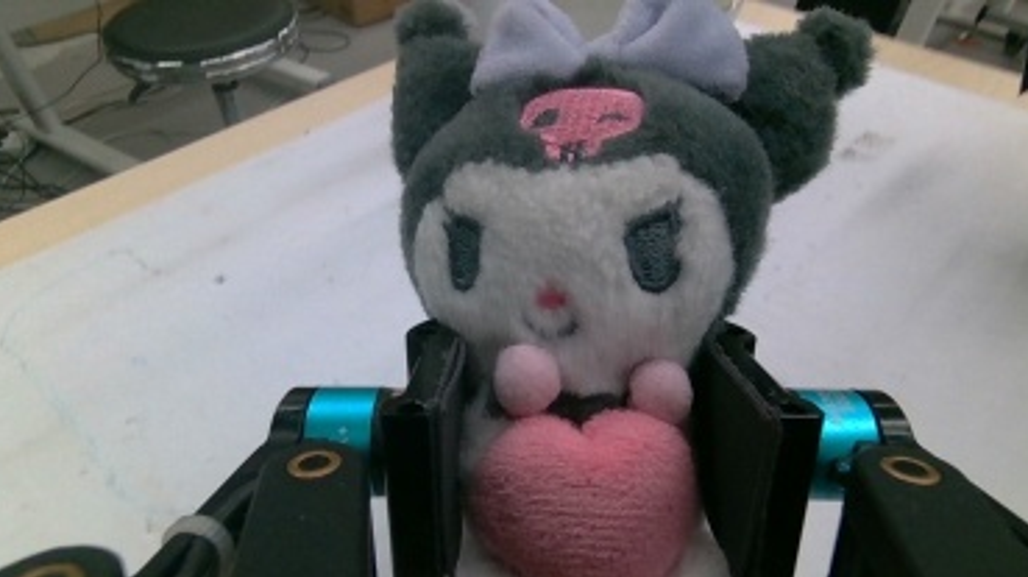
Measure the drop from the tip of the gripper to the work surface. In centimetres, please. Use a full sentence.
The tool tip's height over the work surface is 13.1 cm.
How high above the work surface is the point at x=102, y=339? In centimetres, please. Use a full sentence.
The point at x=102, y=339 is 0.0 cm above the work surface.
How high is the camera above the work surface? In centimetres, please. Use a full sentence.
The lens's height over the work surface is 22.0 cm.
